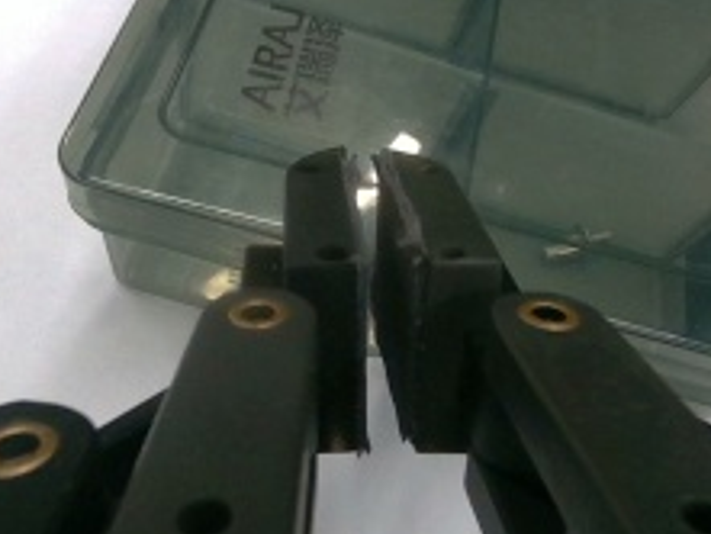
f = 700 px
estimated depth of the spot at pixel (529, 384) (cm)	7.0
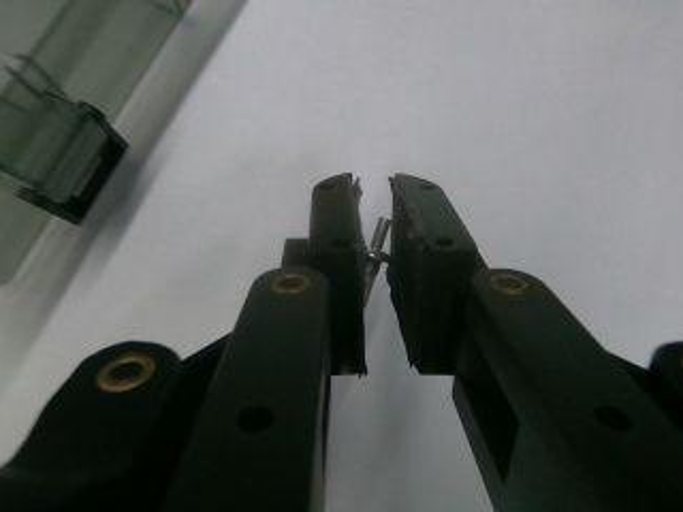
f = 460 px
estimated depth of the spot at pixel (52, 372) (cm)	12.3
